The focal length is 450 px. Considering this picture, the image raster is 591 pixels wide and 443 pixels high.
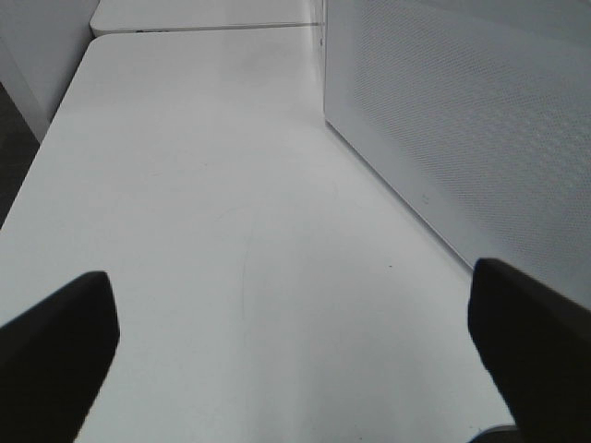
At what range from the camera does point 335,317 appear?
39.0 cm

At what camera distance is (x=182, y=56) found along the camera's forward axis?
656 mm

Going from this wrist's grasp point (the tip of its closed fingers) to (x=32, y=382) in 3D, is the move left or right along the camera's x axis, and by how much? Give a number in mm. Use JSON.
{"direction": "left", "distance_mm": 48}

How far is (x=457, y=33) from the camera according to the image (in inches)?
12.26

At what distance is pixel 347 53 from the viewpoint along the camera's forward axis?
0.437 meters

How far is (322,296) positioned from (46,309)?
1.062 ft

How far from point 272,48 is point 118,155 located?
276 mm

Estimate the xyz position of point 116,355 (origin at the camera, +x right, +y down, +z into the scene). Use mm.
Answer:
(-144, 126, 375)

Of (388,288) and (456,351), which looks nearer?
(456,351)

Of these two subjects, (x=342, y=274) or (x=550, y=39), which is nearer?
(x=550, y=39)

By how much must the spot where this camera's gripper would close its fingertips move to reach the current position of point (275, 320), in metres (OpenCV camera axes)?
(-0.015, 0.071, 0.270)

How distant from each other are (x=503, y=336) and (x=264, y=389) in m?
0.282

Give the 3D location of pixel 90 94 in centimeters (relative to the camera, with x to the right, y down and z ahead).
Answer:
(-26.6, -14.0, 60.3)

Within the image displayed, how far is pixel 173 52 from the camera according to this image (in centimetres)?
66.4

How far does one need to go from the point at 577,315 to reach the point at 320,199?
0.388 metres

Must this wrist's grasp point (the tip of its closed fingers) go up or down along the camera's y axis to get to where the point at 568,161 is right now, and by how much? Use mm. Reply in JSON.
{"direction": "up", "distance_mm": 55}

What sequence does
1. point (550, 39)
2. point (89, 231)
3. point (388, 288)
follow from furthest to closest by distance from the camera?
point (89, 231), point (388, 288), point (550, 39)

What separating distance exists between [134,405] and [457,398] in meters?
0.245

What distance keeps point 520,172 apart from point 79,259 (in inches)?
15.17

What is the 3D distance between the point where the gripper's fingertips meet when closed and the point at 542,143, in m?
0.239

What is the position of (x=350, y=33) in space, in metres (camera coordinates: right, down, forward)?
(0.052, -0.154, 0.420)

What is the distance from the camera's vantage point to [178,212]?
470mm

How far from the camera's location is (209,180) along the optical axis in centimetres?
49.7

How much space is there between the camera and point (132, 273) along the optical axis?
42.4cm

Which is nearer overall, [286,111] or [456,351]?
[456,351]

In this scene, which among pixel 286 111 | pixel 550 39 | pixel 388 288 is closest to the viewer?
pixel 550 39

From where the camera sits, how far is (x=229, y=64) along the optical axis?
0.640 m
